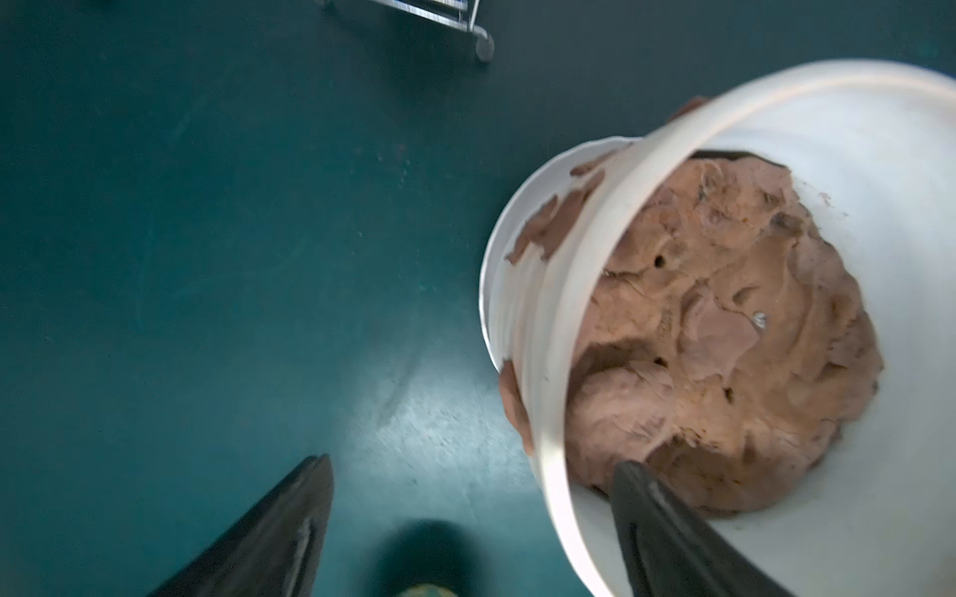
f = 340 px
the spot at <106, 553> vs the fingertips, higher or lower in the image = Lower.
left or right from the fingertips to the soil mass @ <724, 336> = Right.
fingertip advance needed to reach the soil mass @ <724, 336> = 7.0 centimeters.
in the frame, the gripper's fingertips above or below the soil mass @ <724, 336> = Below.
